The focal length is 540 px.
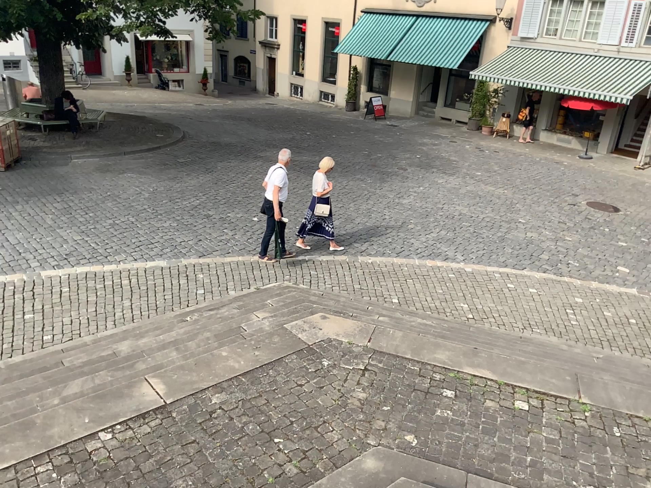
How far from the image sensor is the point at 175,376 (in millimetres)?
3822

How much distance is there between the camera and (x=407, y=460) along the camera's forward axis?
2988mm

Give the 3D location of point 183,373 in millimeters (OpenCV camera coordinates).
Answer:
(-980, 925, 3859)

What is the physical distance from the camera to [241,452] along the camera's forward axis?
312cm

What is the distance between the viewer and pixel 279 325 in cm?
458

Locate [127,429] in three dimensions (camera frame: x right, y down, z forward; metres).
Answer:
(-1.18, 1.13, 3.29)

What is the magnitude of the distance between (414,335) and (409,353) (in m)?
0.28

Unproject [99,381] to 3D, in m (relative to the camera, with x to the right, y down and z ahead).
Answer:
(-1.59, 0.98, 3.88)

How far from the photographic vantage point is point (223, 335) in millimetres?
4504

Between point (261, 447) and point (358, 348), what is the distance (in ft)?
4.27

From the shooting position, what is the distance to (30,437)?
3139 millimetres

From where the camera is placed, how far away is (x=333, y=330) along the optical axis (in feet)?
14.7

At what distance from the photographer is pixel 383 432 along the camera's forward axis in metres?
3.36

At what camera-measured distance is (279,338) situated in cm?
437
